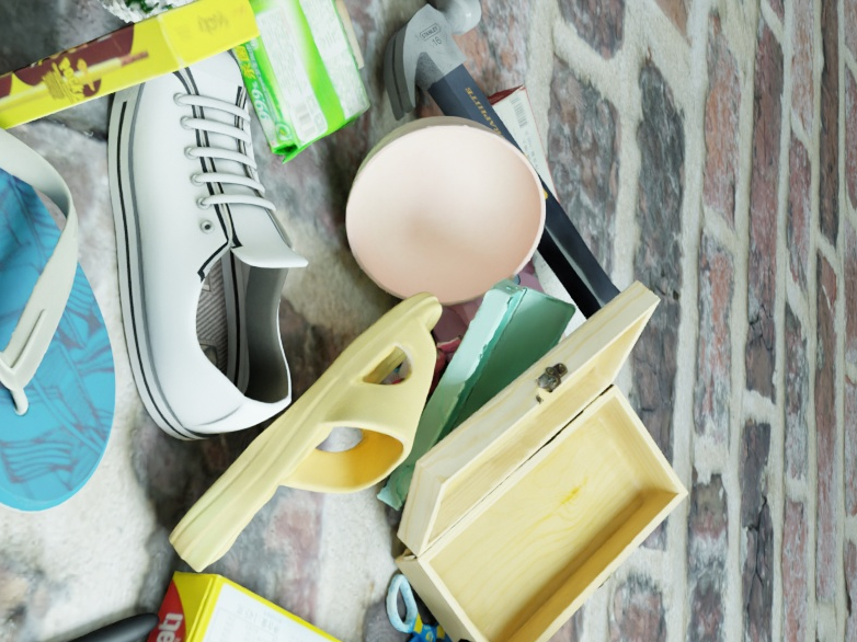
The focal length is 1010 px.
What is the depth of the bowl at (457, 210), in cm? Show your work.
Opposite edges: (344, 211), (545, 210)
Actual size parallel to the image plane ≈ 15.5 cm
Size in the image = √((545 − 344)² + (211 − 210)²) = 201 px
Depth = focal length × actual size / size in the image = 1010 × 15.5 / 201 = 77.9 cm
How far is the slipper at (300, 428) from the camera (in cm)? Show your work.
Opposite edges: (442, 308), (187, 564)
Actual size parallel to the image plane ≈ 24.0 cm
Size in the image = √((442 − 187)² + (564 − 308)²) = 361 px
Depth = focal length × actual size / size in the image = 1010 × 24.0 / 361 = 67.1 cm
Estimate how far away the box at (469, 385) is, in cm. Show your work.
Opposite edges: (564, 300), (378, 498)
Actual size parallel to the image plane ≈ 21.2 cm
Size in the image = √((564 − 378)² + (498 − 300)²) = 272 px
Depth = focal length × actual size / size in the image = 1010 × 21.2 / 272 = 78.7 cm
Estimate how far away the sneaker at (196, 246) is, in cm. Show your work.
Opposite edges: (196, 62), (237, 431)
Actual size parallel to the image plane ≈ 22.1 cm
Size in the image = √((237 − 196)² + (431 − 62)²) = 371 px
Depth = focal length × actual size / size in the image = 1010 × 22.1 / 371 = 60.2 cm
